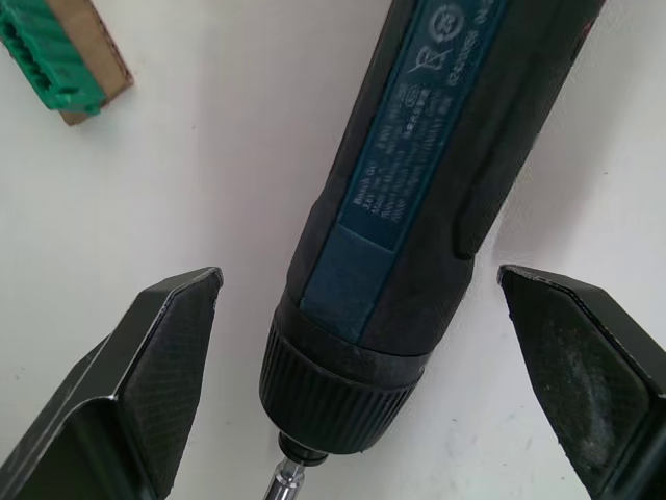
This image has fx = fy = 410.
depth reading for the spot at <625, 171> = 96 millimeters
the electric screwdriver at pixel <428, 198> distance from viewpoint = 74 millimeters
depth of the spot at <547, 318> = 82 millimeters
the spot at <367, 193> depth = 78 millimeters
